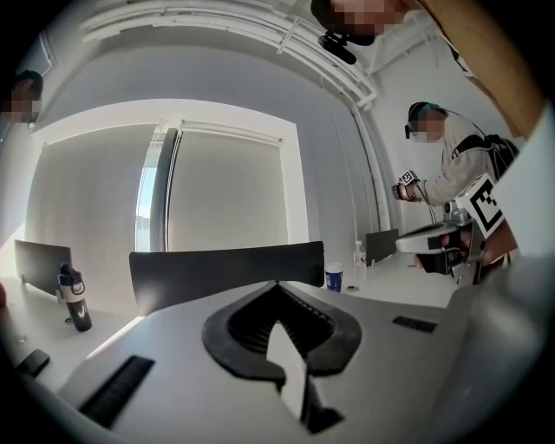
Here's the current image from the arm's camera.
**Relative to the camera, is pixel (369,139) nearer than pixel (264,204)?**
No

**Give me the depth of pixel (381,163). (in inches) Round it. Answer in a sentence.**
Its depth is about 49 inches.

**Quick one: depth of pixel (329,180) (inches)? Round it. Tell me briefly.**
Roughly 33 inches.

